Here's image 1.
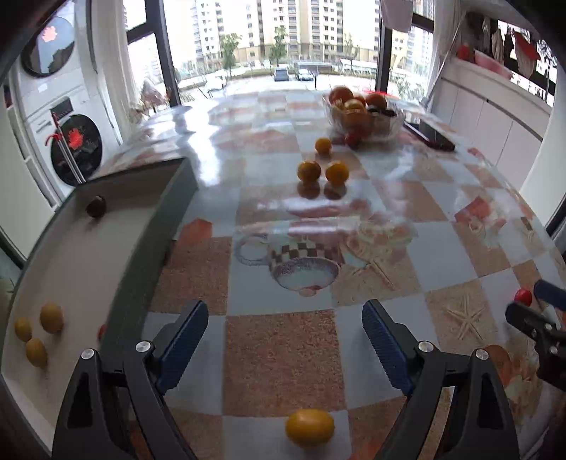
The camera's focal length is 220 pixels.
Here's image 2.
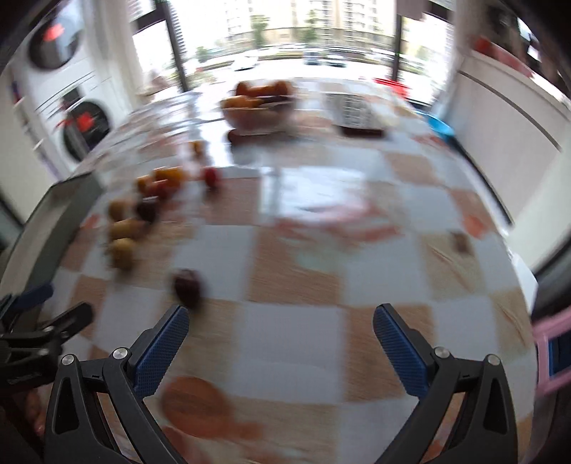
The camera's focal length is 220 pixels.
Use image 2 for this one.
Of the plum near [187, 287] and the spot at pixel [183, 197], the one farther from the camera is the spot at pixel [183, 197].
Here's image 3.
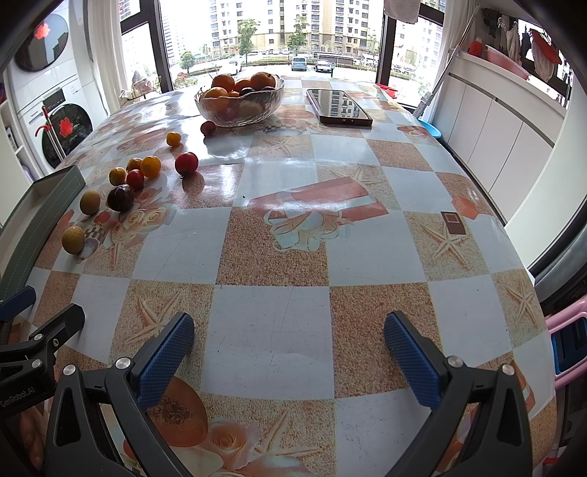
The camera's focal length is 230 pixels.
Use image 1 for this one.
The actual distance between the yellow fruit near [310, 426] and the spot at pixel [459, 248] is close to 17.7 cm.
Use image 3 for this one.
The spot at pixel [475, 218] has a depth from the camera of 15.6 cm.
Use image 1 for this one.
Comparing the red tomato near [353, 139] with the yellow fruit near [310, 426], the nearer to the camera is the yellow fruit.
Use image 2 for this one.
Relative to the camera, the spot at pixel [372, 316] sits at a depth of 12.7 cm.
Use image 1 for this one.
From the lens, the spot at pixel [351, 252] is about 15.1 cm away.
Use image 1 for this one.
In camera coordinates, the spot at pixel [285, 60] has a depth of 250.1 cm.
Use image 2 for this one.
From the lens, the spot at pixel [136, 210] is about 17.9 cm away.
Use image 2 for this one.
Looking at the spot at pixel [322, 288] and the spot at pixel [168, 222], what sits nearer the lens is the spot at pixel [322, 288].
